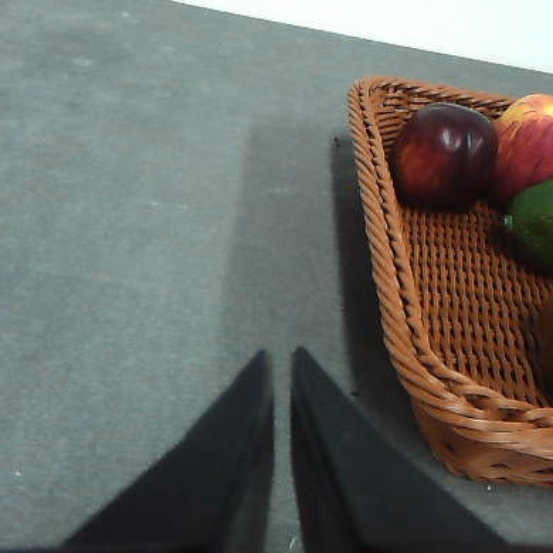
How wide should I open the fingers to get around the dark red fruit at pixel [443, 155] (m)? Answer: 0.06 meters
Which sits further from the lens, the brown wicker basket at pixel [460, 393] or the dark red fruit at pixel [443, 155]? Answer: the dark red fruit
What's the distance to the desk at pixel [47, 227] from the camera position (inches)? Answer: 13 inches
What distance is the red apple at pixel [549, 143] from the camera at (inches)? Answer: 15 inches
